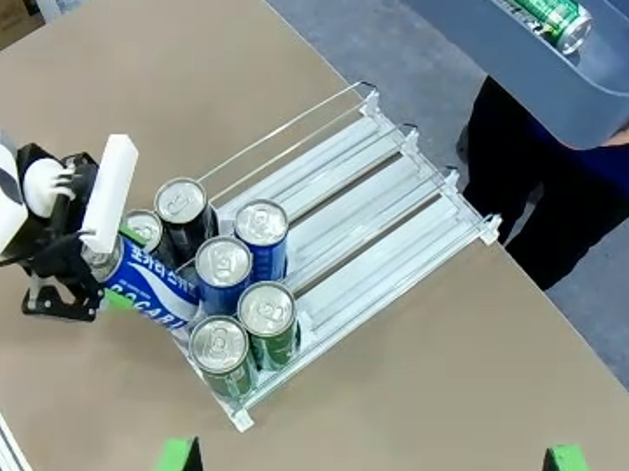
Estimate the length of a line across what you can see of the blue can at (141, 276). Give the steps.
Physical size ≈ 4.4 cm
Endpoints: (127, 299), (154, 258)
Size in pixels = sqrt((154 - 127)^2 + (299 - 258)^2) = 49 px
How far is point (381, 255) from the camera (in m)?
0.723
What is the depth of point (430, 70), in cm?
196.4
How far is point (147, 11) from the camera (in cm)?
85.1
